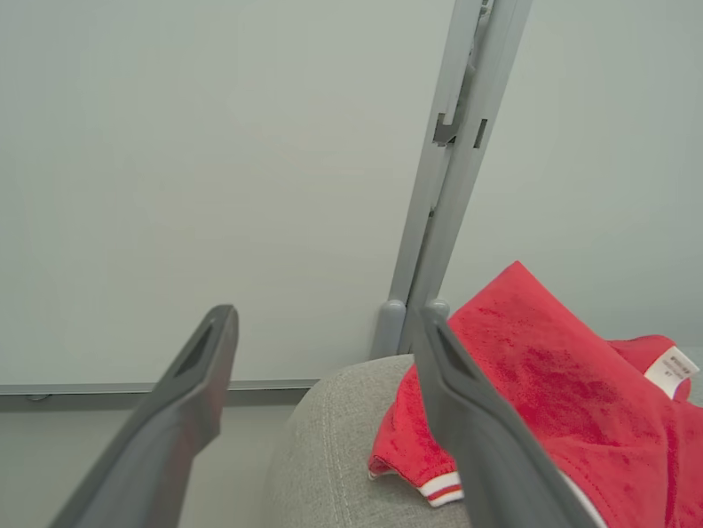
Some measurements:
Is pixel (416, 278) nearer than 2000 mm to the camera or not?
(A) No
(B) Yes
(B)

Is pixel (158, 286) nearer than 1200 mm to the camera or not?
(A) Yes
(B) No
(A)

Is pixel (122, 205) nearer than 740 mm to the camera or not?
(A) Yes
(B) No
(A)

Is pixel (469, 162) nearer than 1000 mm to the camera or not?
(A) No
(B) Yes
(B)

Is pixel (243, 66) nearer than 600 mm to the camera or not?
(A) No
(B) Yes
(B)

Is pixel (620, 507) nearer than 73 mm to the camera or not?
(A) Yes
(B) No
(B)

